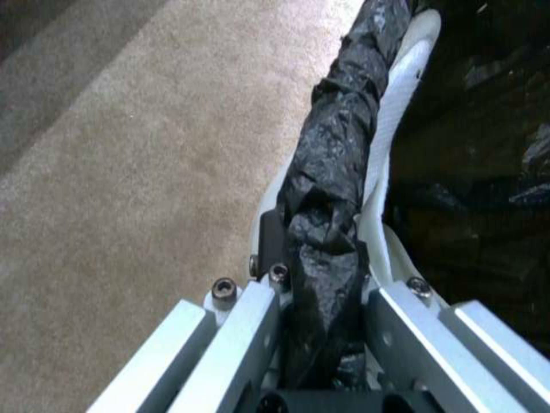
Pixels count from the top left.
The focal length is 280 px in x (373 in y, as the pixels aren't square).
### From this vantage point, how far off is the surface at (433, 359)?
7 cm

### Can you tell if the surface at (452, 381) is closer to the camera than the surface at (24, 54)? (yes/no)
yes

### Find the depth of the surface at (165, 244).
44 cm

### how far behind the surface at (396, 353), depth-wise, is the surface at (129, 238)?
35 cm

